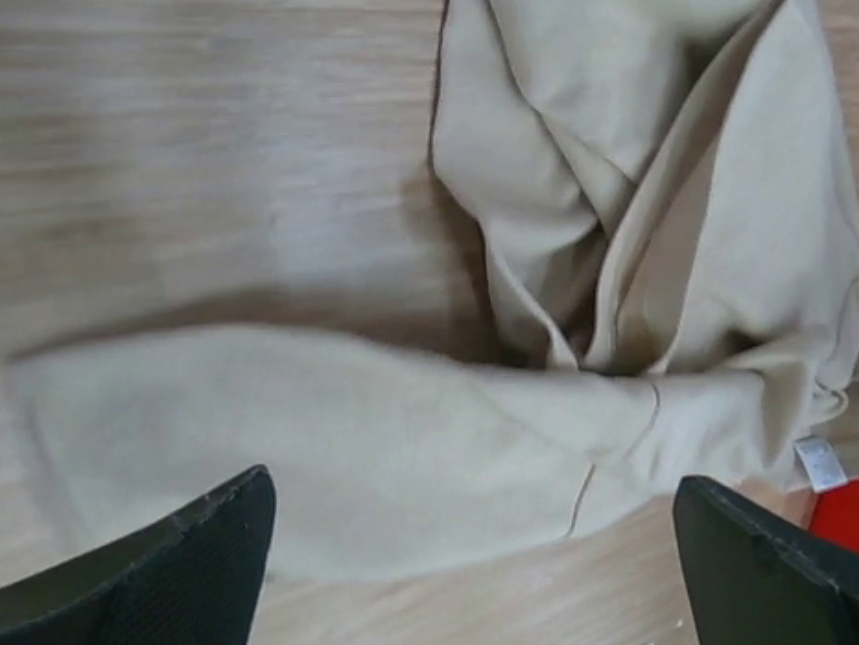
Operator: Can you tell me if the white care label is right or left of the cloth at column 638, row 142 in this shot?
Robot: Right.
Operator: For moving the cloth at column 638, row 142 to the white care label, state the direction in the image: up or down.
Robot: Down.
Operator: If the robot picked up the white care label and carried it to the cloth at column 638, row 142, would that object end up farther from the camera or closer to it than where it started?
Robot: Closer.
